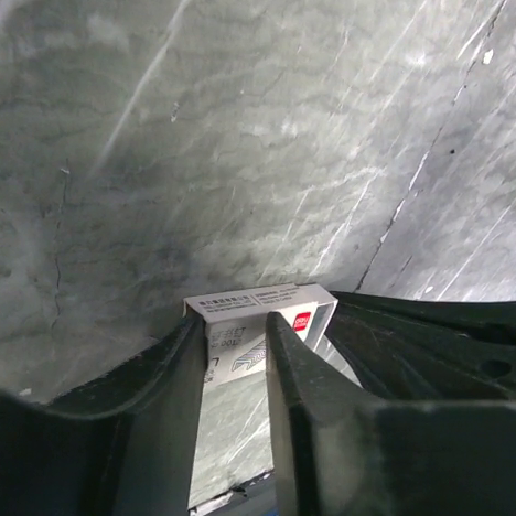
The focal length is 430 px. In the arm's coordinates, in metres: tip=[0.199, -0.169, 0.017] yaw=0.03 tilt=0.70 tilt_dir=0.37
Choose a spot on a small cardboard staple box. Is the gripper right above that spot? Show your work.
Small cardboard staple box: pixel (234, 314)
Where the gripper would land: (236, 318)
Error right in the picture ≈ -0.002 m
Error up in the picture ≈ 0.005 m
Picture right, in the arm's axes = (cos(yaw), sin(yaw)) = (cos(0.03), sin(0.03)) = (1.000, 0.030)
Picture up, in the arm's axes = (-sin(yaw), cos(yaw)) = (-0.030, 1.000)
Move = error right * picture right + error up * picture up = -0.002 * (1.000, 0.030) + 0.005 * (-0.030, 1.000) = (-0.002, 0.005) m
Target = tip + move = (0.199, -0.169) + (-0.002, 0.005) = (0.197, -0.164) m
Distance to move = sqrt((-0.002)^2 + 0.005^2) = 0.005 m
Lined up (within 0.02 m)? 0.005 < 0.02, so yes
